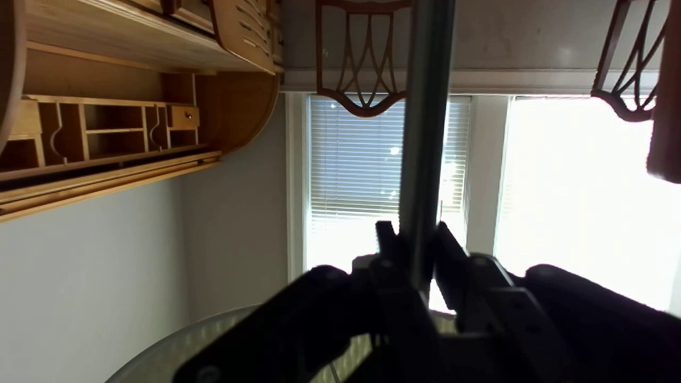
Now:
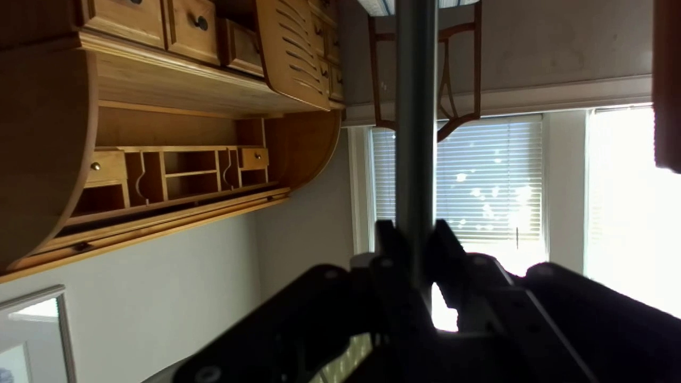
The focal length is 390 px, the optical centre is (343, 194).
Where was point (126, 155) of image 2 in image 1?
[40, 106]
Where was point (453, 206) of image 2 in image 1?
[386, 178]
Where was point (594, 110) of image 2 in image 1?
[514, 97]
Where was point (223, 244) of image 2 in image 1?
[145, 209]
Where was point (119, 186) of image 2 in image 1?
[31, 141]
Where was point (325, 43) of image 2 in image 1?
[268, 0]
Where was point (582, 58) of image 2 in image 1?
[510, 47]
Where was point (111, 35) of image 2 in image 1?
out of view
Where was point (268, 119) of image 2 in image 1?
[199, 76]
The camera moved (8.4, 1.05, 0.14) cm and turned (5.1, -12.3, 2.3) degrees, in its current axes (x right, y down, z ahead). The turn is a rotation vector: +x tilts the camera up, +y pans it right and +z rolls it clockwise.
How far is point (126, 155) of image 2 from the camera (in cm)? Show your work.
Match in image 1: (40, 106)
Lens distortion: small
Corrected for the turn = (40, 106) rotated by (-5.1, 12.3, -2.3) degrees = (157, 160)
Parallax in x = 157 - 126 = 31 px
Pixels from centre = 157 - 343 = -186 px
Depth = (focal length × move right - pixels from centre × move ahead) / parallax = (390 × 8.4 - (-186) × 0.14) / 31 = (3276 - (-26.04)) / 31 = 3302.04 / 31 = 106.5 cm
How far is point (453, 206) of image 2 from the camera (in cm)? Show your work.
Match in image 1: (386, 178)
Lens distortion: small
Corrected for the turn = (386, 178) rotated by (-5.1, 12.3, -2.3) degrees = (474, 209)
Parallax in x = 474 - 453 = 21 px
Pixels from centre = 474 - 343 = 131 px
Depth = (focal length × move right - pixels from centre × move ahead) / parallax = (390 × 8.4 - 131 × 0.14) / 21 = (3276 - 18.34) / 21 = 3257.66 / 21 = 155.1 cm
